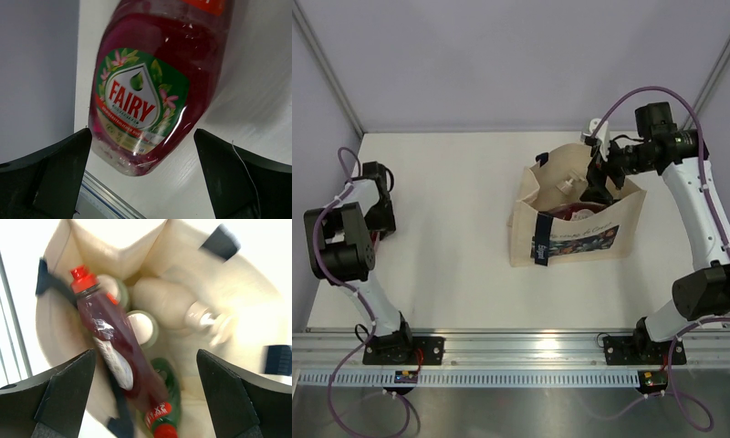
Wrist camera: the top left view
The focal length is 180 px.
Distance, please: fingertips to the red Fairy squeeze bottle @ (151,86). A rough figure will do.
about 2in
